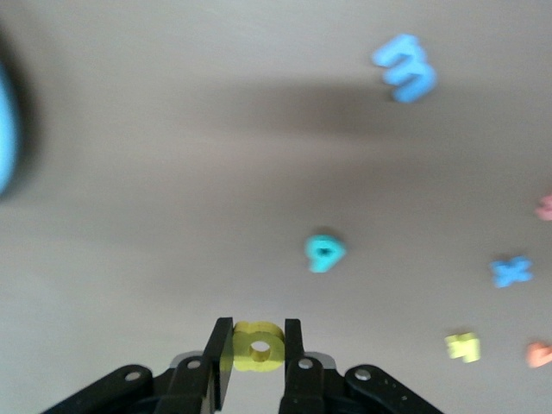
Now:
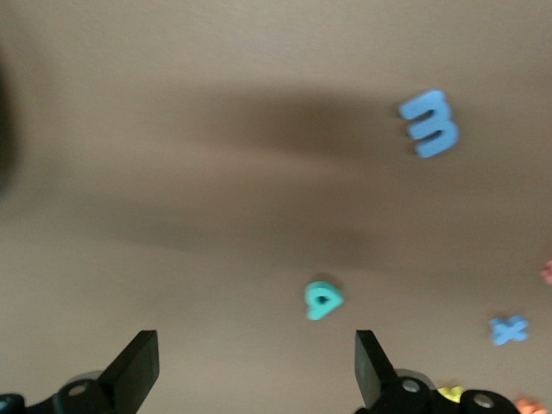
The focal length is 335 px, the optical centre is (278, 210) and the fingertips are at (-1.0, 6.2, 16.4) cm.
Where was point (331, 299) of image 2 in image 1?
[334, 251]
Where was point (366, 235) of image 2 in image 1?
[360, 185]
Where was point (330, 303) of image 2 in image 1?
[333, 254]
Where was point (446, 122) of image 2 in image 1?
[422, 66]
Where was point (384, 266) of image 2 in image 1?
[381, 216]
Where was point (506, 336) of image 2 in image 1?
[509, 278]
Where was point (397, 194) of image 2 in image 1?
[382, 143]
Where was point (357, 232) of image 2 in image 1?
[351, 183]
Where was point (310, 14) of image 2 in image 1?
out of view
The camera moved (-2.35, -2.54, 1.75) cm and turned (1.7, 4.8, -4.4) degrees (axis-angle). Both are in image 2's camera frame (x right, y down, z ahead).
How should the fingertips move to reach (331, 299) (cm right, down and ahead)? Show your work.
Same point in image 1: (334, 251)
Lens distortion: small
Corrected for the turn = (334, 251) rotated by (-1.7, -4.8, 4.4) degrees = (302, 264)
Disparity in y = 264 − 299 = -35 px
Pixels from centre = 264 − 210 = 54 px
Depth = (focal length × move down − pixels from centre × move ahead) / disparity = (335 × (-2.54) − 54 × 1.75) / (-35) = (-850.9 − 94.5) / (-35) = -945.4 / (-35) = 27.0 cm
Right of the camera = (x − centre x) × depth / focal length = (331 − 278) × 27.0 / 335 = 4.3 cm
Down from the camera = (y − centre y) × depth / focal length = (299 − 210) × 27.0 / 335 = 7.2 cm
From the fingertips = (right, down, depth) − fingertips = (4.3, 7.2, 27.0) − (-1.0, 6.2, 16.4) = (5.3, 1.0, 10.6) cm
Would the fingertips close on that exact spot? no
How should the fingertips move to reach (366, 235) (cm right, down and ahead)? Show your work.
Same point in image 1: (360, 185)
Lens distortion: small
Corrected for the turn = (360, 185) rotated by (-1.7, -4.8, 4.4) degrees = (332, 200)
Disparity in y = 200 − 235 = -35 px
Pixels from centre = 200 − 210 = -10 px
Depth = (focal length × move down − pixels from centre × move ahead) / disparity = (335 × (-2.54) − (-10) × 1.75) / (-35) = (-850.9 − (-17.5)) / (-35) = -833.4 / (-35) = 23.8 cm
Right of the camera = (x − centre x) × depth / focal length = (366 − 278) × 23.8 / 335 = 6.3 cm
Down from the camera = (y − centre y) × depth / focal length = (235 − 210) × 23.8 / 335 = 1.8 cm
From the fingertips = (right, down, depth) − fingertips = (6.3, 1.8, 23.8) − (-1.0, 6.2, 16.4) = (7.3, -4.4, 7.4) cm
Would the fingertips close on that exact spot? no
